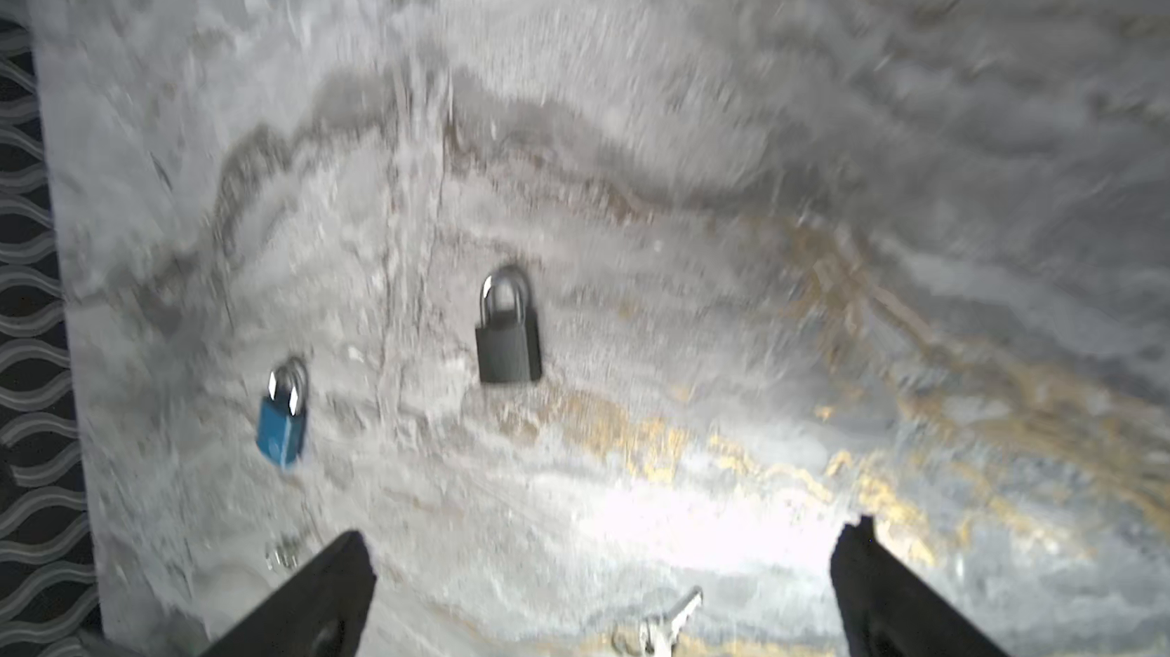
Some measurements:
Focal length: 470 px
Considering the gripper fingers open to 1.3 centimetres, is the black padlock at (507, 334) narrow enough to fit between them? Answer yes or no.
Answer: No.
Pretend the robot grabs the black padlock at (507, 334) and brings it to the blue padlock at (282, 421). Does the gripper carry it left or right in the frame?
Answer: Left.
